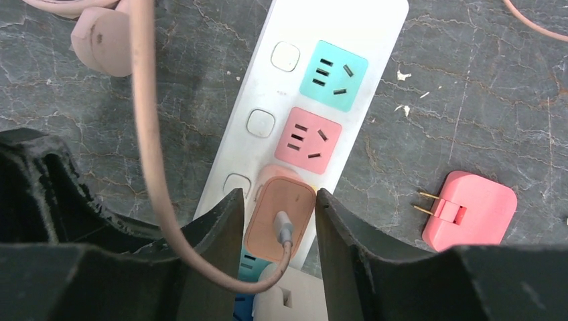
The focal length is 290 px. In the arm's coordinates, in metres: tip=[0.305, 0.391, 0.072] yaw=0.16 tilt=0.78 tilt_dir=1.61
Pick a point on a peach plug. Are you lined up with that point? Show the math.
Peach plug: at (274, 224)
Going straight down, the gripper lands at: (279, 193)
Error right in the image ≈ -0.003 m
Error up in the image ≈ -0.012 m
Image right, in the arm's axes = (cos(yaw), sin(yaw)) = (cos(0.16), sin(0.16)) = (0.987, 0.159)
Image up, in the arm's axes = (-sin(yaw), cos(yaw)) = (-0.159, 0.987)
Move = error right * image right + error up * image up = -0.003 * (0.987, 0.159) + (-0.012) * (-0.159, 0.987) = (-0.001, -0.012) m
New position = tip + move = (0.305, 0.391) + (-0.001, -0.012) = (0.304, 0.379) m
Distance to move = sqrt((-0.001)^2 + (-0.012)^2) = 0.012 m
Lined up (within 0.02 m)? 0.012 < 0.02, so yes
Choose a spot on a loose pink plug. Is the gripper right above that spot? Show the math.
Loose pink plug: at (472, 210)
Going straight down, the gripper lands at: (279, 193)
Error right in the image ≈ 0.149 m
Error up in the image ≈ -0.028 m
Image right, in the arm's axes = (cos(yaw), sin(yaw)) = (cos(0.16), sin(0.16)) = (0.987, 0.159)
Image up, in the arm's axes = (-sin(yaw), cos(yaw)) = (-0.159, 0.987)
Move = error right * image right + error up * image up = 0.149 * (0.987, 0.159) + (-0.028) * (-0.159, 0.987) = (0.152, -0.004) m
New position = tip + move = (0.305, 0.391) + (0.152, -0.004) = (0.457, 0.387) m
Distance to move = sqrt(0.152^2 + (-0.004)^2) = 0.152 m
Lined up (within 0.02 m)? 0.152 >= 0.02, so no
